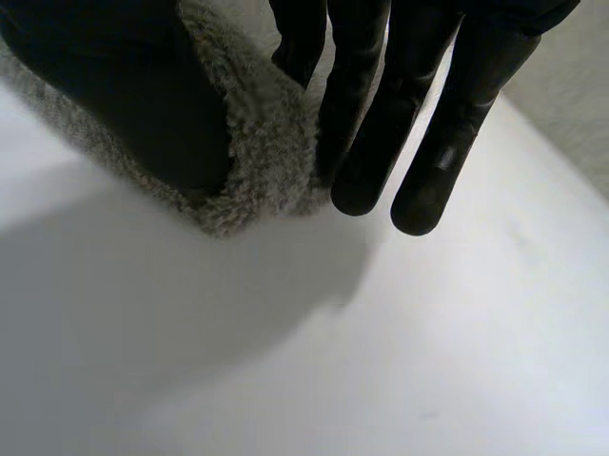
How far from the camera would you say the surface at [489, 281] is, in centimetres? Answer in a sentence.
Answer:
The surface at [489, 281] lies at roughly 21.4 cm from the camera.
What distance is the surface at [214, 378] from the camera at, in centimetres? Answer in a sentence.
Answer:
The distance from the camera to the surface at [214, 378] is 10.8 cm.
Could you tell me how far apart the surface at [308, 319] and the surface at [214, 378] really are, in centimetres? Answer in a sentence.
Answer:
Between the surface at [308, 319] and the surface at [214, 378], the distance is 4.0 cm.
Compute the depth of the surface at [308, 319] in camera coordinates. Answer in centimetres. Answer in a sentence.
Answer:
Looking through the camera, the surface at [308, 319] is about 13.4 cm away.
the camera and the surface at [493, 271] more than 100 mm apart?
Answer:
yep
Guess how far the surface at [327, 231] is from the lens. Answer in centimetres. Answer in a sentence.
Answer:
From where the picture was taken, the surface at [327, 231] is about 16.2 cm away.
